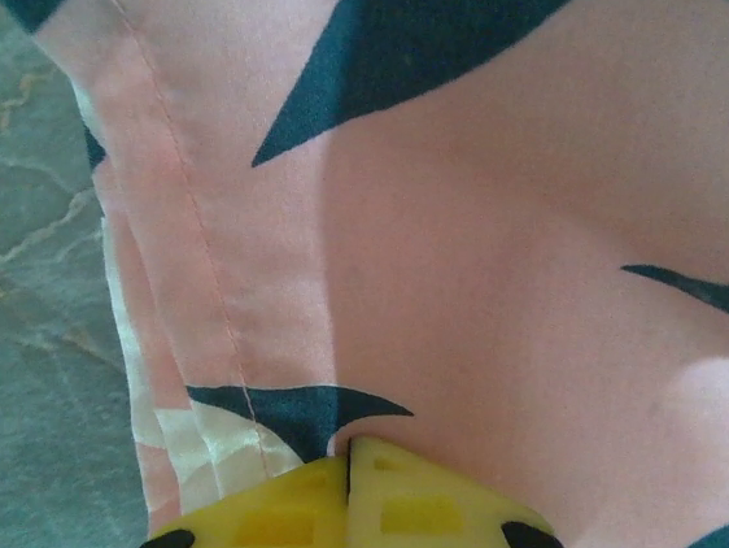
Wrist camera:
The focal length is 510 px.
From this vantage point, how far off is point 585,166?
~0.077 metres

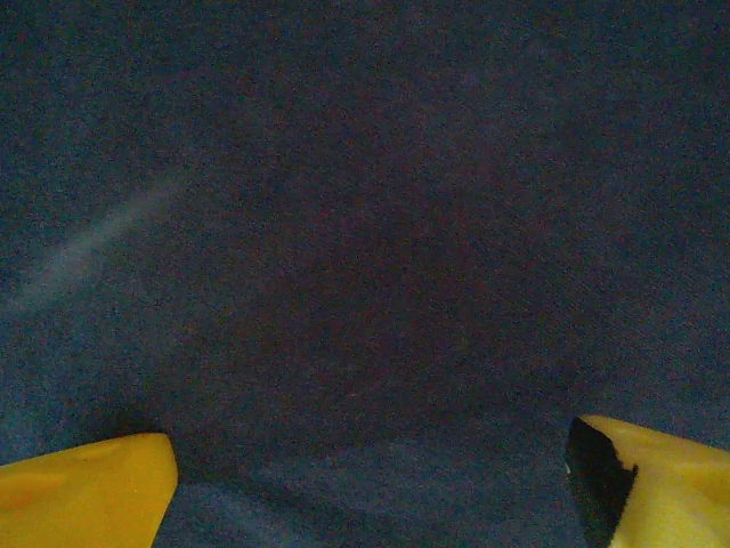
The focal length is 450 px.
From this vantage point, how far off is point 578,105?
~0.083 metres

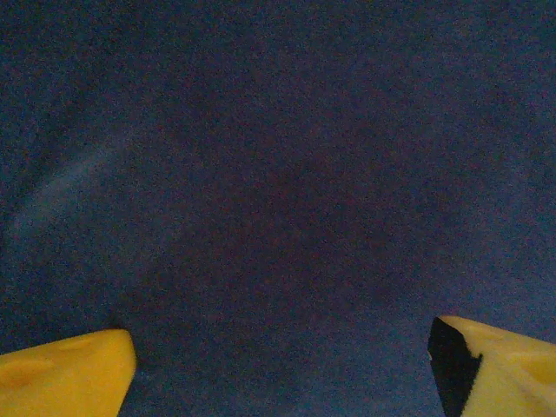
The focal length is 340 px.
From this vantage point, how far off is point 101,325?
~0.091 metres

